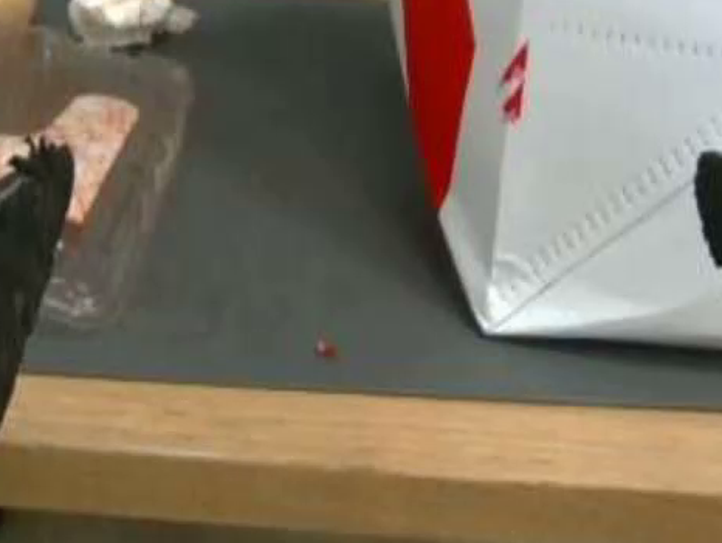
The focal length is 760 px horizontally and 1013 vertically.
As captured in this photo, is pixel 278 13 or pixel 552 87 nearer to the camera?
pixel 552 87

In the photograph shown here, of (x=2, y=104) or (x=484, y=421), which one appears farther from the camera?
(x=2, y=104)

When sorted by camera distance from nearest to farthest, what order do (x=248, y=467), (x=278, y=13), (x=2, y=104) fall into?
(x=248, y=467) → (x=2, y=104) → (x=278, y=13)

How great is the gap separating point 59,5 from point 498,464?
431 mm

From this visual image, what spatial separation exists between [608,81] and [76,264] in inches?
8.25

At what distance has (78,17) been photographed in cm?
47.6

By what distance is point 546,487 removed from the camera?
0.26 meters

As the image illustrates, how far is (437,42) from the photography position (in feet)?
0.96

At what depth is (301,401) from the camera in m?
0.27

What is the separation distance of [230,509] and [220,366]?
1.63 inches

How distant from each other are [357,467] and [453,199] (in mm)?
95

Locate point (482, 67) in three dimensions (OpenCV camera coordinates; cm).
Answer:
(4.5, -5.7, 27.7)

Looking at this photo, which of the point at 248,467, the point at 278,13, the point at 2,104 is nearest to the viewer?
the point at 248,467

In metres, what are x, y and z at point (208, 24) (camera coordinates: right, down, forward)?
(-0.112, -0.136, 0.536)

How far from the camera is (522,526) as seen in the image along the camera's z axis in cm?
26.9

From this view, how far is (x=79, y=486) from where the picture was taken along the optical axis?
253mm

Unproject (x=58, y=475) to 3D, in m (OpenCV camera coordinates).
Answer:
(-0.101, 0.050, 0.251)

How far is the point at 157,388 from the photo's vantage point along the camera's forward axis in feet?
0.89

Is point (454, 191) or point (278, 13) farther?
point (278, 13)

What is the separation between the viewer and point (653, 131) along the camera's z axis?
27.2cm

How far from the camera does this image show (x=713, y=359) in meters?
0.32

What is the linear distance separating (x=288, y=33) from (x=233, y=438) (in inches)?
12.75

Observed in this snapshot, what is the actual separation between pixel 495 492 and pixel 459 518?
14 mm
